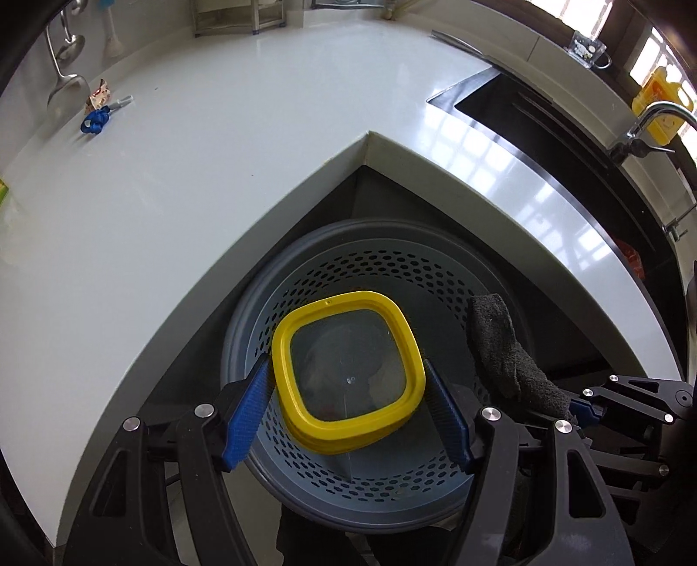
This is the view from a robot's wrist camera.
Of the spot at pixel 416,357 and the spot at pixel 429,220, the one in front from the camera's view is the spot at pixel 416,357.
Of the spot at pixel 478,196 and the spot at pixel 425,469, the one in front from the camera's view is the spot at pixel 478,196.
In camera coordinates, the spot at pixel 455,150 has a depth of 182 millimeters.
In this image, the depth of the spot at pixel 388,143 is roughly 179 millimeters.
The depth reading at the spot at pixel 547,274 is 171 millimeters.
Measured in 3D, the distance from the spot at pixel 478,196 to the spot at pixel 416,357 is 130 millimeters.
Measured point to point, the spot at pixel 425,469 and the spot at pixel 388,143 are 304 millimeters apart.
